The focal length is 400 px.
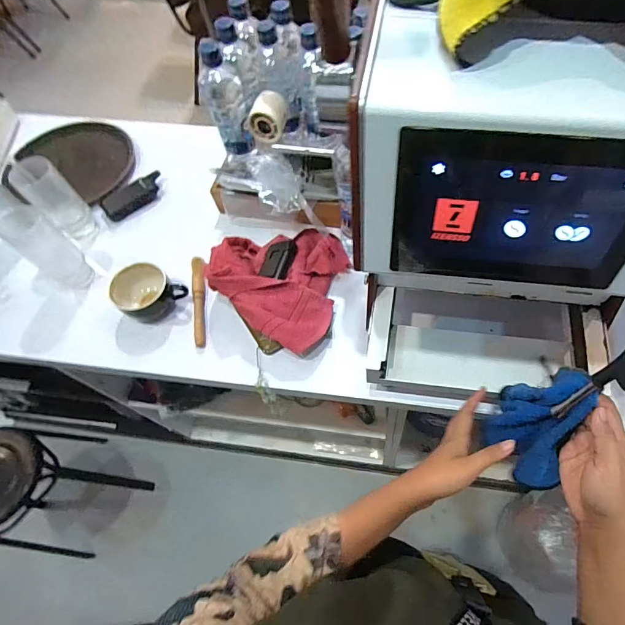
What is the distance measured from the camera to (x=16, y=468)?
1099 mm

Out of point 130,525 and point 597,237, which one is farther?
point 130,525

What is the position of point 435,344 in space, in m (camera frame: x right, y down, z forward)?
(0.186, 0.050, 0.566)

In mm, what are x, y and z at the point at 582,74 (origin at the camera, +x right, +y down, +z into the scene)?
(182, -157, 263)

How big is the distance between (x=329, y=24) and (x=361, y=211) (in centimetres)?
11.8

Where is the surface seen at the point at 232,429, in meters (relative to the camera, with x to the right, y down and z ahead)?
(-0.269, 0.422, 1.398)

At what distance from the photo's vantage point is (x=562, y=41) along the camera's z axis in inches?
11.05

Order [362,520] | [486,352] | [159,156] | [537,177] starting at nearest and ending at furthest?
[537,177], [362,520], [486,352], [159,156]

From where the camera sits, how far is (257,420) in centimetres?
108.3

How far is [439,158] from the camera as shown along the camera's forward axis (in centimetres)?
28.2

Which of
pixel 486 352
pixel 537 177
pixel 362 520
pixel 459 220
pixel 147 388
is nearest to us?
pixel 537 177

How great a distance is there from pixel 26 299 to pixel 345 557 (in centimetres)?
77.3

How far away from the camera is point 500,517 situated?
3.761 ft

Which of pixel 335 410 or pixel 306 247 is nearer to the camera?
pixel 306 247

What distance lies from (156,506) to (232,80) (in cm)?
149.3

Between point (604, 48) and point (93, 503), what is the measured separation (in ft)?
5.88

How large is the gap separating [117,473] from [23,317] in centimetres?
100.6

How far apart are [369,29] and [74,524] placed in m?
1.75

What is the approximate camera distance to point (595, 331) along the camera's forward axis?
0.50 meters

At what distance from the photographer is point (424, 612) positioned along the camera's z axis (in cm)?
25.3

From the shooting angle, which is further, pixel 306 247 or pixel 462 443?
pixel 306 247

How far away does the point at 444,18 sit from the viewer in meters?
0.28

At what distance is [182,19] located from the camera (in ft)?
7.57
